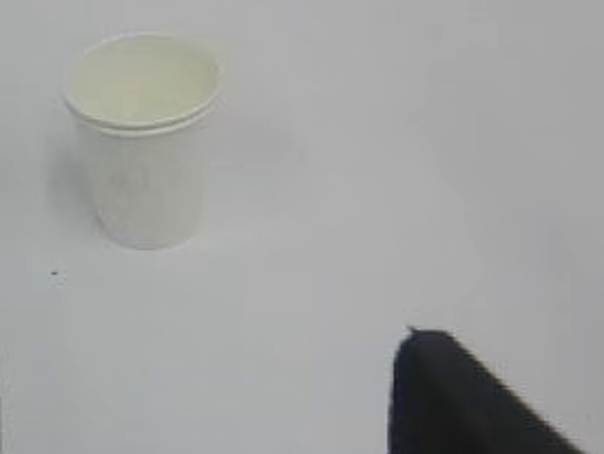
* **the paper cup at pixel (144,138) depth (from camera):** 476 mm.
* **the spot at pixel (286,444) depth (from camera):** 460 mm.
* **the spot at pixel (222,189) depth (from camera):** 573 mm.
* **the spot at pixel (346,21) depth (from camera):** 690 mm.
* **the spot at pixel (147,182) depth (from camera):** 498 mm.
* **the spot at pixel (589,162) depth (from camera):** 600 mm.
